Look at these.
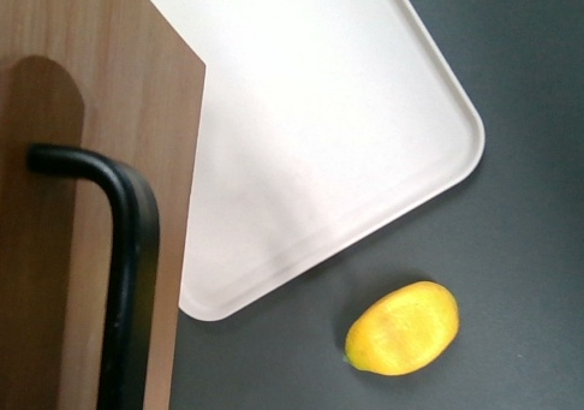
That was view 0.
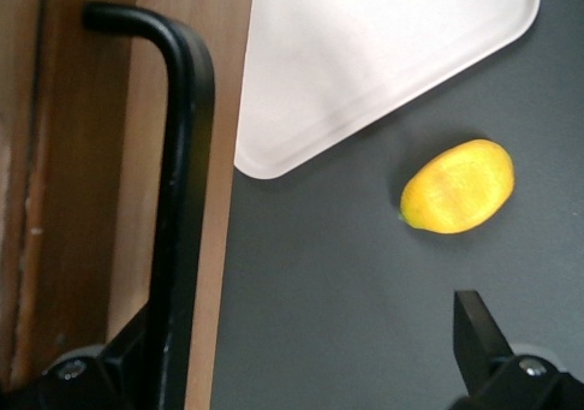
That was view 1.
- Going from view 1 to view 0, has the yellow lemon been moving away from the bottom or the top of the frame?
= the top
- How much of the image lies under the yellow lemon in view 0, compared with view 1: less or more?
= less
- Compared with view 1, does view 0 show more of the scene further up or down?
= up
